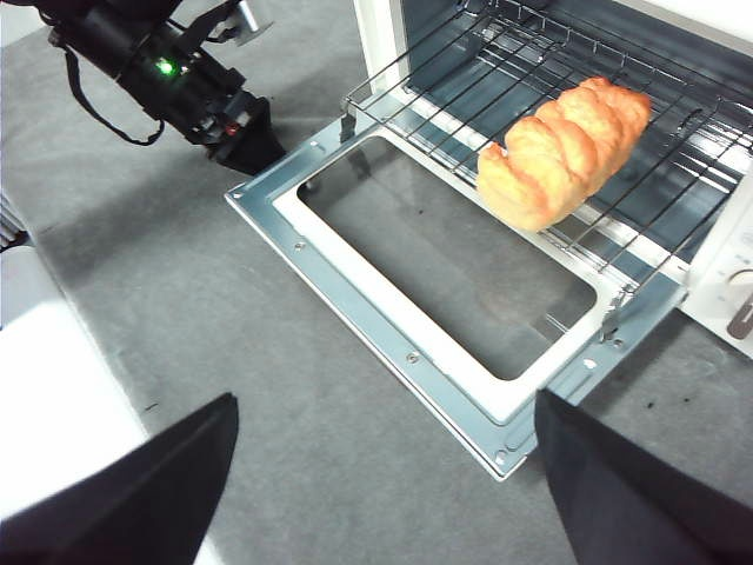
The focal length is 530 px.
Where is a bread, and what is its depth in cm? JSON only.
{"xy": [566, 147], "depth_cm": 28.9}
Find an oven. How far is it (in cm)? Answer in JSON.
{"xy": [485, 312], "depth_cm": 38.3}
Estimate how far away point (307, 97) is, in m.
0.539
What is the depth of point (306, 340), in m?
0.392
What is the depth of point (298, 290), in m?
0.417
